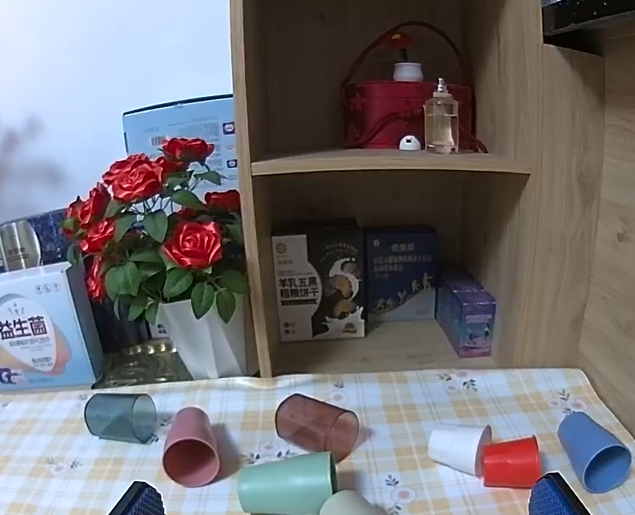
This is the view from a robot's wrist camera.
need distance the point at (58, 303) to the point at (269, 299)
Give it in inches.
15.2 inches
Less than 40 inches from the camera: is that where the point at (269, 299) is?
Yes
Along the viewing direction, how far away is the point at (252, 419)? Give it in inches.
25.1 inches
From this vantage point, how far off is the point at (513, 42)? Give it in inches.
25.3 inches
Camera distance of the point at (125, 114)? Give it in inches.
34.2 inches
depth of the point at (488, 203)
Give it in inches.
31.9 inches
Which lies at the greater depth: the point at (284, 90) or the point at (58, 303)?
The point at (284, 90)
